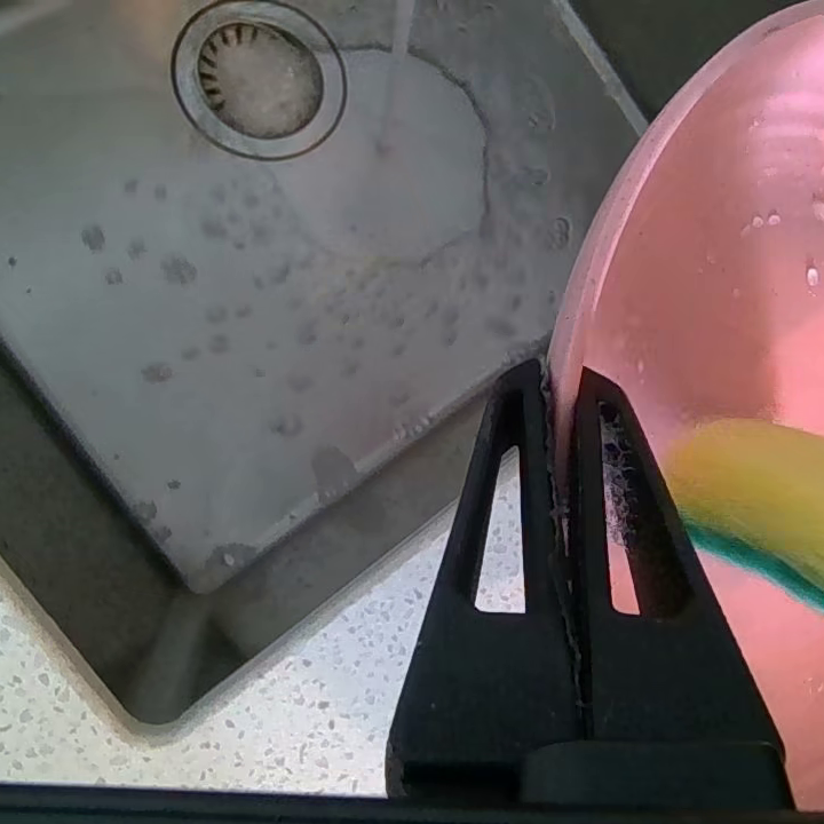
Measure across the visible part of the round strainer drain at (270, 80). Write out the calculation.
Physical size: about 11.2 cm
Edges: (174, 80), (345, 80)
Size in the image = 345 - 174 = 171 px
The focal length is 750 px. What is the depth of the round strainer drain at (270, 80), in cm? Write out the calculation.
Distance = focal length * physical size / size in the image = 750 * 11.2 / 171 = 49.1 cm
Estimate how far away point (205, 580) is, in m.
0.47
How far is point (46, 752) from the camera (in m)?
0.26
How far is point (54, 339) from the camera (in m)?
0.45
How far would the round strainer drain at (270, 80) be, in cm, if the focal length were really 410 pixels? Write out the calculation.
Distance = focal length * physical size / size in the image = 410 * 11.2 / 171 = 26.9 cm
